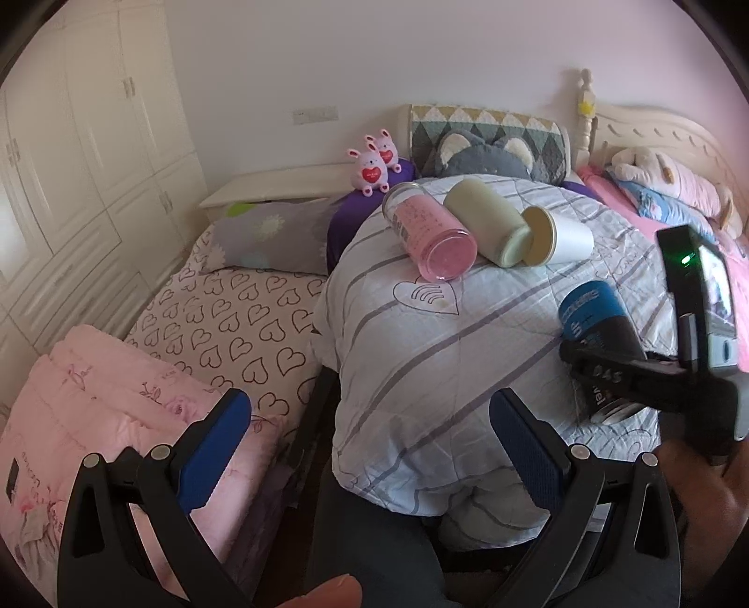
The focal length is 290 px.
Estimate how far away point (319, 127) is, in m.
1.292
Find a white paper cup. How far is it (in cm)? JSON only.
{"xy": [560, 236], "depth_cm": 26.2}
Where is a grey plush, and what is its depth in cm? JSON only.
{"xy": [487, 155], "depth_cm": 87.5}
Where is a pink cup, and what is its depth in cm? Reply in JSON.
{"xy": [433, 236], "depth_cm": 26.5}
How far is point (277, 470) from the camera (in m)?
0.515
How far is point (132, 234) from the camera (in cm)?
121.1
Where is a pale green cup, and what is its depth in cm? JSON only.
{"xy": [489, 222], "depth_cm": 29.0}
